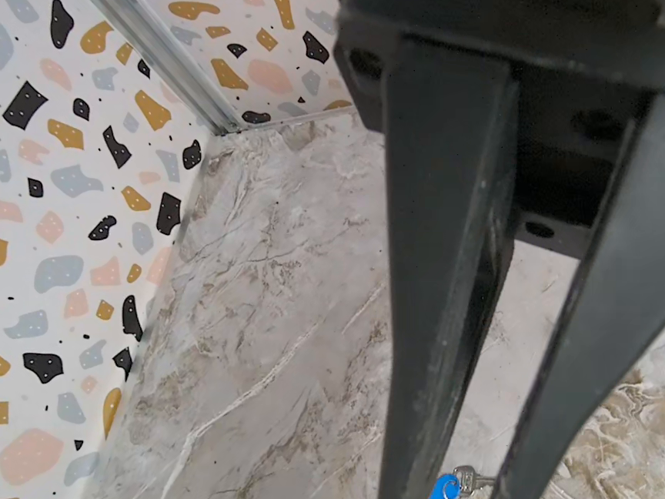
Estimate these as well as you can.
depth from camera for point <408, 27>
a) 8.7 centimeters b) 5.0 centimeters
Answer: a) 8.7 centimeters
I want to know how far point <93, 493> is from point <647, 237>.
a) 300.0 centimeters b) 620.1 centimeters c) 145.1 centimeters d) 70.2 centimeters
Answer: d) 70.2 centimeters
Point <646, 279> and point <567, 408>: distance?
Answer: 2.2 centimeters
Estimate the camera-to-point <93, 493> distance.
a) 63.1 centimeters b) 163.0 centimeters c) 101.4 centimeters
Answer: a) 63.1 centimeters
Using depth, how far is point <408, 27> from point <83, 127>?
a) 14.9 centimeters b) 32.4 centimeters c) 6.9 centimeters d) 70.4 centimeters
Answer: d) 70.4 centimeters
